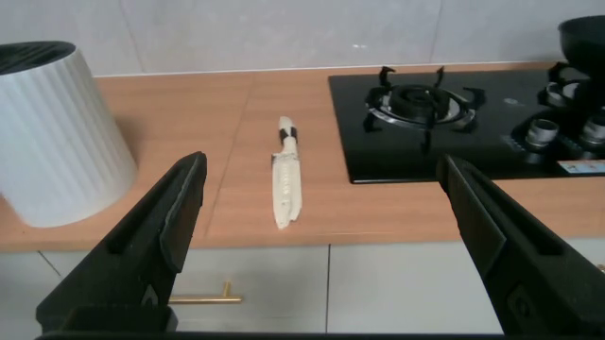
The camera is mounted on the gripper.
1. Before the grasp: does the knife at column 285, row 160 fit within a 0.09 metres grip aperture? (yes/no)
Yes.
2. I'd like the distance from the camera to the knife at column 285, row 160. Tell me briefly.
The knife at column 285, row 160 appears at a camera distance of 18.0 inches.
